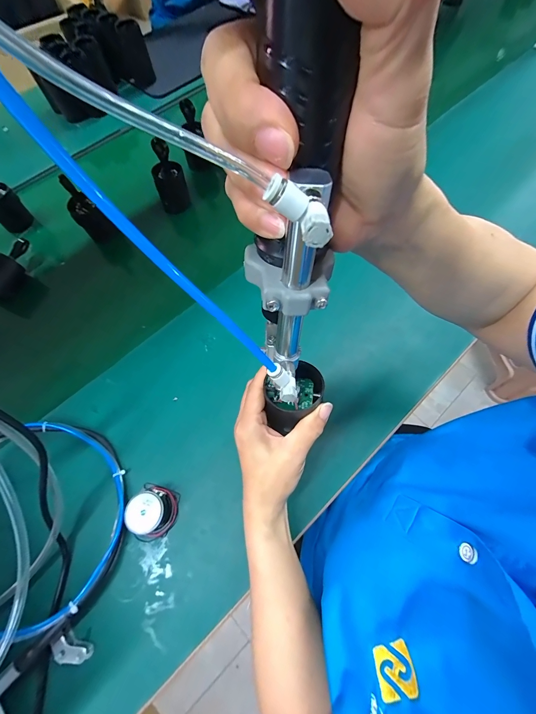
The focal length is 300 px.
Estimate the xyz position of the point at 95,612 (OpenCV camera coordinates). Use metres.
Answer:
(-0.193, 0.286, 0.334)

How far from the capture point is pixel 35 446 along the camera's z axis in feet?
0.902

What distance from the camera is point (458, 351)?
1.422 feet

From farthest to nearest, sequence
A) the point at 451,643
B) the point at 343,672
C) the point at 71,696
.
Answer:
the point at 71,696
the point at 343,672
the point at 451,643

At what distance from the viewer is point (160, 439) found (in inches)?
16.19

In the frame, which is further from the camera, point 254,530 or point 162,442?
point 162,442

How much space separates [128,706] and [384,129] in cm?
50.7

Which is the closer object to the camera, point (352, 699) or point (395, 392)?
point (352, 699)

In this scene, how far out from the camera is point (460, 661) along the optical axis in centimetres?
15.1

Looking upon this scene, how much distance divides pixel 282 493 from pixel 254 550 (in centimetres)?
5.4

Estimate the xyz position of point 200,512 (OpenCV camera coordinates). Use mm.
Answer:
(-83, 191, 368)

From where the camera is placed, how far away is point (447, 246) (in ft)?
0.606

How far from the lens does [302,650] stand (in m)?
0.242

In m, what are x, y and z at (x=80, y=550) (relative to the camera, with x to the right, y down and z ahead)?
(-0.225, 0.232, 0.357)

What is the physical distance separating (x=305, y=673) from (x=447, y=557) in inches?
6.15

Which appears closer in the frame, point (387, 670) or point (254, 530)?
point (387, 670)

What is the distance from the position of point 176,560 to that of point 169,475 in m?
0.095

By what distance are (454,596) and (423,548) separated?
0.099 feet

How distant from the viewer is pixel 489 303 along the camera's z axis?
23.6 cm

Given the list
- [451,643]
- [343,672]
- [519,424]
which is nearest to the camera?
[451,643]

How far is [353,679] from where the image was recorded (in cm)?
19.3

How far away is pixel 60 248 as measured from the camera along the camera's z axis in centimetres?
66.3

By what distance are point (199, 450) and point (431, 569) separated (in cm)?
29.3
